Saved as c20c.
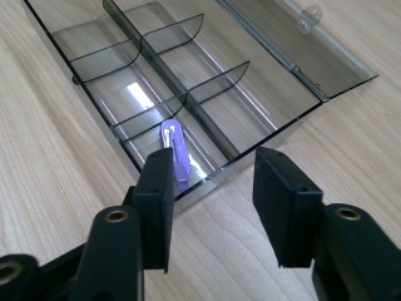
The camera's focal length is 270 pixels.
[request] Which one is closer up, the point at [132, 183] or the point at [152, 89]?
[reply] The nearer one is the point at [132, 183].
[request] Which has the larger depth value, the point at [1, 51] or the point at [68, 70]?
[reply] Looks like the point at [1, 51].
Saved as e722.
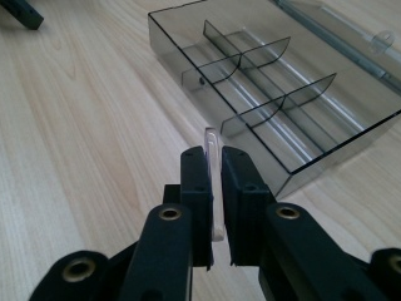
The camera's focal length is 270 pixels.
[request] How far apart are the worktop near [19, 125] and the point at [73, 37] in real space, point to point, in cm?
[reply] My estimate is 12.3 centimetres.
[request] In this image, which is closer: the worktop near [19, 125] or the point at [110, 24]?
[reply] The worktop near [19, 125], it seems.
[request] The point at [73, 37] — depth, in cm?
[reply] Roughly 27.9 centimetres.
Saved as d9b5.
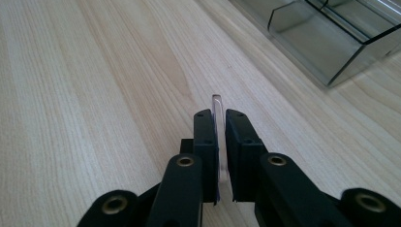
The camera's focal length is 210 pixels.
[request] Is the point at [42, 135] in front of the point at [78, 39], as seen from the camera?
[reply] yes
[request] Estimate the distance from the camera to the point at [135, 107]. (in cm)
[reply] Depth: 13.8 centimetres.
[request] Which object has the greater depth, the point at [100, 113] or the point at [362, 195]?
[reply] The point at [100, 113] is farther.
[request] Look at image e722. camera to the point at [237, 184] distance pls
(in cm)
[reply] Roughly 7.7 centimetres from the viewpoint.
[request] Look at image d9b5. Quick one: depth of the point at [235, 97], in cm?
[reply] Roughly 14.2 centimetres from the viewpoint.
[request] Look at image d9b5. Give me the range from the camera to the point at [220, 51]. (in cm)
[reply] 16.1 centimetres from the camera.
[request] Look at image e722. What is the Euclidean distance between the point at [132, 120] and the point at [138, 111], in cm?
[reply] That's roughly 1.2 centimetres.
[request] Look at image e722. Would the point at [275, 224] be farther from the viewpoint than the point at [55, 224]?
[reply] no
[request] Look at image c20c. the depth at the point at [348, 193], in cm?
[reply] Depth: 20.2 centimetres.
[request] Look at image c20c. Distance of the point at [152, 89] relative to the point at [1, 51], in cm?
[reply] It comes to 11.9 centimetres.
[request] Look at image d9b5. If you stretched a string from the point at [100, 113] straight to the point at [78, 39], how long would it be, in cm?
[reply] The distance is about 7.6 centimetres.
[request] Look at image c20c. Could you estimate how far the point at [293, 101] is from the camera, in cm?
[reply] 22.9 centimetres or so.
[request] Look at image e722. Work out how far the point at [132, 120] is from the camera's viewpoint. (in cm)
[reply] 22.1 centimetres or so.
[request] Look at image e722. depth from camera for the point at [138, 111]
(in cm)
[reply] It's roughly 22.8 centimetres from the lens.
